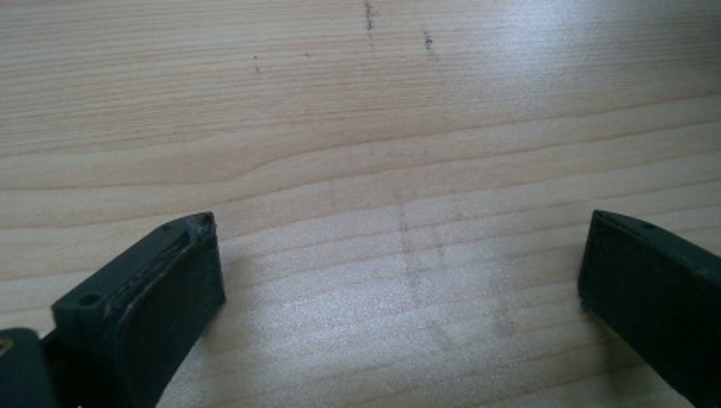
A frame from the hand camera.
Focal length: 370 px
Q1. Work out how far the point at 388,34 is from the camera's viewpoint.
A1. 15.9 centimetres

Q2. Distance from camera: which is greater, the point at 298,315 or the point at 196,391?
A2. the point at 298,315

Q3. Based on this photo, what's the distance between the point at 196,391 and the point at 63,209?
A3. 8.5 centimetres

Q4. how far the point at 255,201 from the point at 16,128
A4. 10.1 centimetres

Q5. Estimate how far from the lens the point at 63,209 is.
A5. 12.5 centimetres

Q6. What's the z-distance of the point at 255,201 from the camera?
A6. 12.6 centimetres

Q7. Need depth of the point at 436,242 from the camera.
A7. 11.9 centimetres

